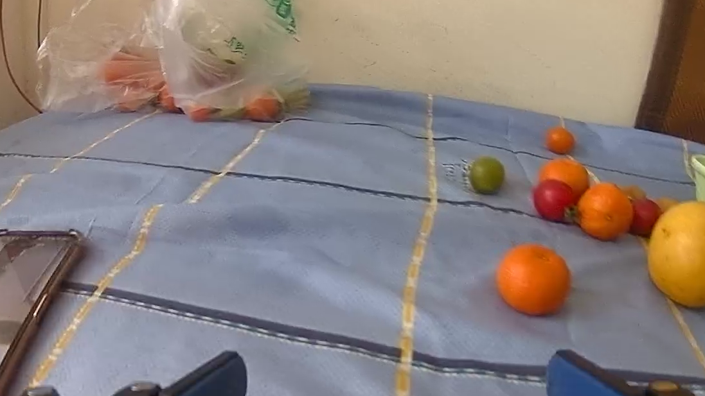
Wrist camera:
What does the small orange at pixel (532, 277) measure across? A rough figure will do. ~38 millimetres
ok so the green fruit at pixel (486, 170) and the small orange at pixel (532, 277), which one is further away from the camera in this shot the green fruit
